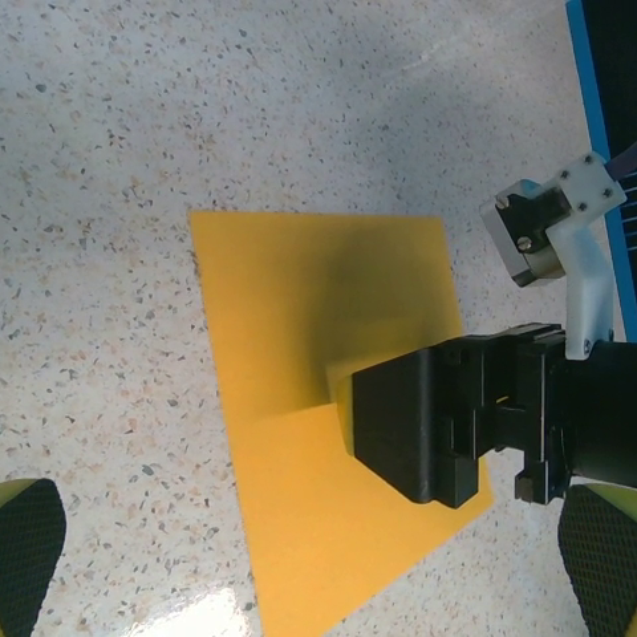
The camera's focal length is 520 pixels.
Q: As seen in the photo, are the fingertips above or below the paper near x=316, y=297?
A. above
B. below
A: B
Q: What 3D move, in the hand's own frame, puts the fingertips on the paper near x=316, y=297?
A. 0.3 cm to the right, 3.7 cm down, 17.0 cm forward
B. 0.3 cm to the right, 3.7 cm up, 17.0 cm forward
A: A
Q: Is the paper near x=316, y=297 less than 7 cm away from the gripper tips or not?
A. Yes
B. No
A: B
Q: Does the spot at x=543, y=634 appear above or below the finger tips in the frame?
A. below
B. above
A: A
